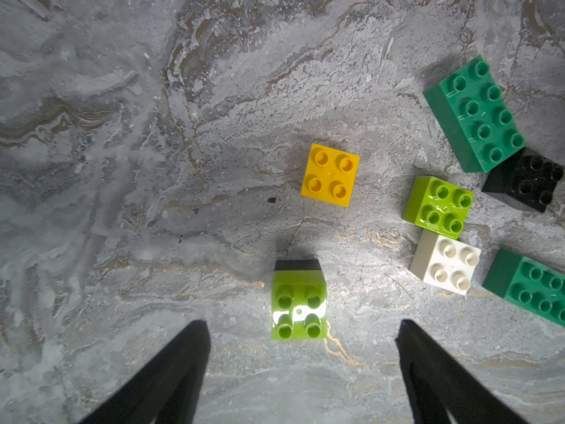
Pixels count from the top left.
Input: Is a gripper opening of 1 cm too small to fit around the lone yellow brick seen at (331,174)?
Output: Yes
Input: which direction does the lone yellow brick seen at (331,174) need to be dragged to reach the black brick seen at (524,179), right or left?
Output: right
Input: From the black brick seen at (524,179), which vertical direction in the image leads to the white brick seen at (445,262)? Say up or down.
Output: down
Input: Seen in the photo, is the black brick seen at (524,179) positioned left or right of the lime brick seen at (437,206)?
Output: right
Input: Pretend the robot grabs the white brick seen at (445,262) and brings it to the lone yellow brick seen at (331,174). Does the gripper carry it left or right in the frame?
Output: left
Input: which way does the white brick seen at (445,262) move in the image to get to the lone yellow brick seen at (331,174), up or down?
Output: up
